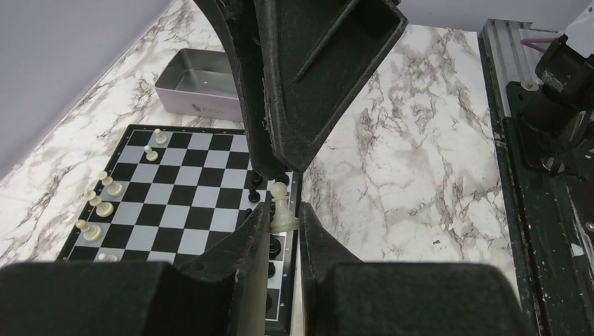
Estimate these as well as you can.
Q: What's farther from the viewpoint: point column 85, row 67 or point column 43, row 252?
A: point column 85, row 67
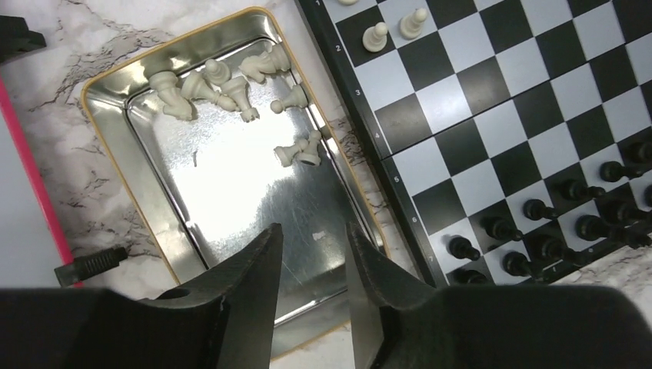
Q: What's farther from the viewpoint: point column 321, row 57 or point column 240, row 268?
A: point column 321, row 57
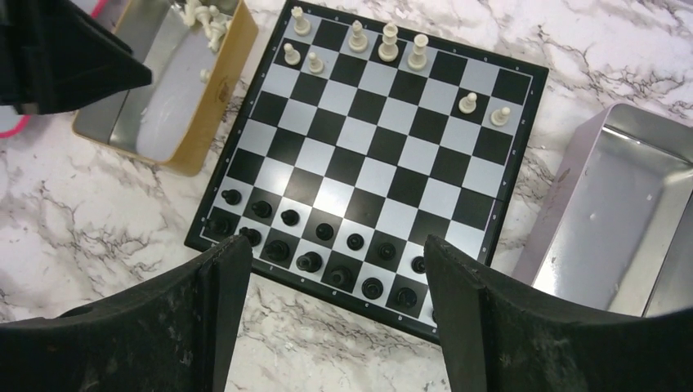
Q: What's farther from the viewpoint: point column 623, row 325 or point column 221, row 86?
A: point column 221, row 86
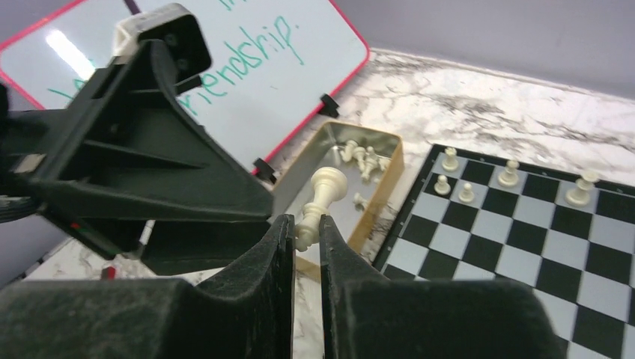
Q: What's farther from the viewpoint: point column 150, row 274 or point column 457, row 176?
A: point column 150, row 274
